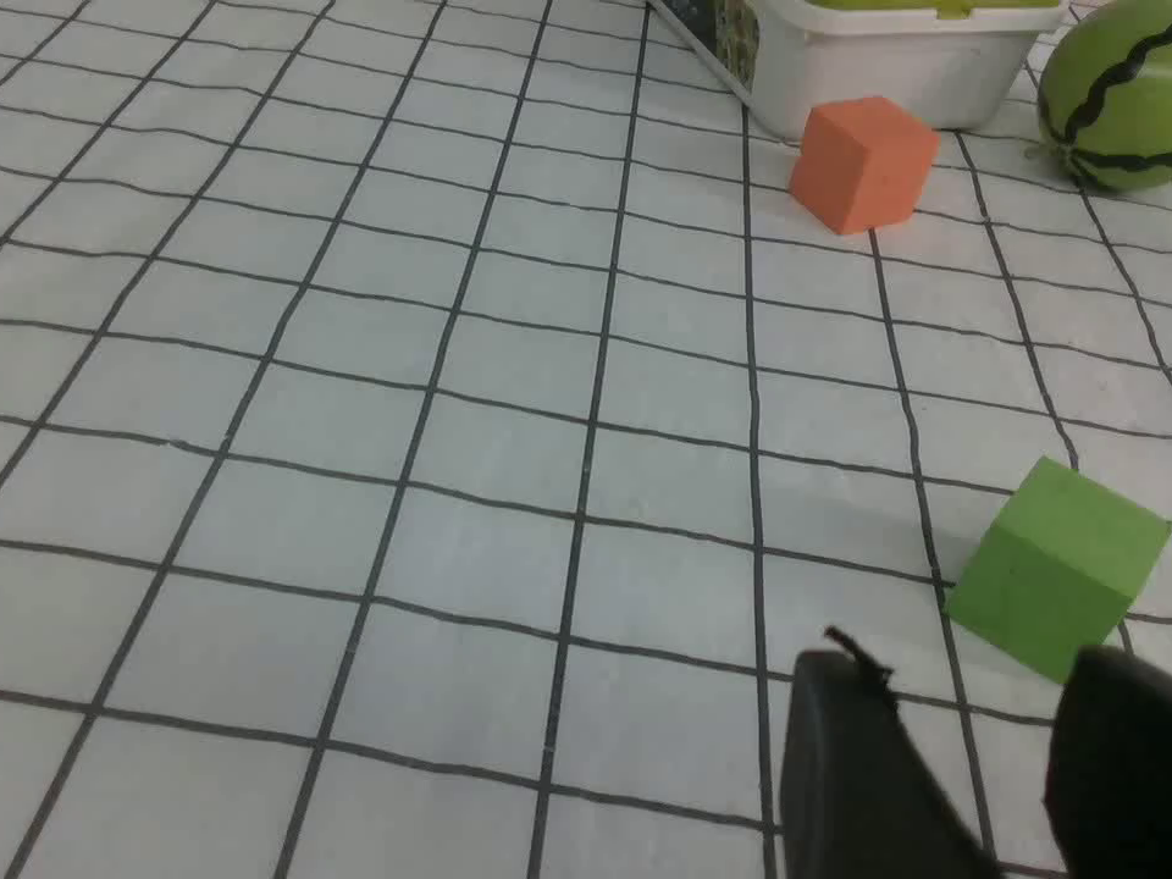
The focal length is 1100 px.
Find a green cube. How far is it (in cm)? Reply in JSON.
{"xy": [1060, 569], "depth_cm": 26.0}
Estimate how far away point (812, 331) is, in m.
0.370
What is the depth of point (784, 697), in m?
0.261
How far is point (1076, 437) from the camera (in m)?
0.346
